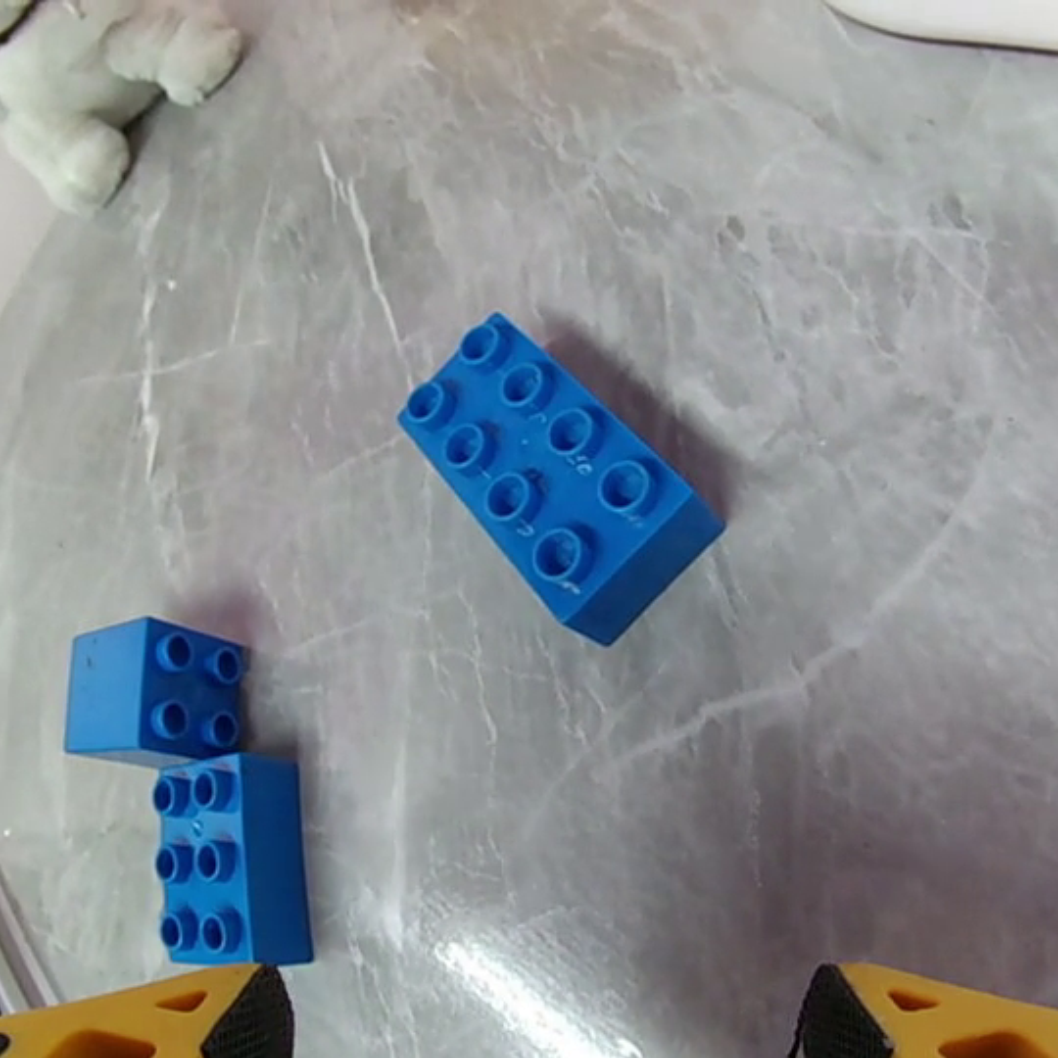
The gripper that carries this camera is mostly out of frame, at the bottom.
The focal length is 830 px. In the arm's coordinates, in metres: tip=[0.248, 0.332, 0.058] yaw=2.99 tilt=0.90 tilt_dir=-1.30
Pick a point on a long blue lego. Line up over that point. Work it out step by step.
Long blue lego: at (557, 477)
Going straight down, the gripper lands at: (688, 960)
Gap right in the picture ≈ -0.013 m
Gap up in the picture ≈ 0.086 m
Picture right, in the arm's axes = (cos(yaw), sin(yaw)) = (cos(2.99), sin(2.99)) = (-0.989, 0.151)
Picture up, in the arm's axes = (-sin(yaw), cos(yaw)) = (-0.151, -0.989)
Move = gap right * picture right + gap up * picture up = -0.013 * (-0.989, 0.151) + 0.086 * (-0.151, -0.989) = (0.000, -0.087) m
Target = tip + move = (0.248, 0.332) + (0.000, -0.087) = (0.248, 0.245) m
Length of the move = sqrt(0.000^2 + (-0.087)^2) = 0.087 m
Lined up before the move (within 0.02 m)? 0.087 >= 0.02, so no
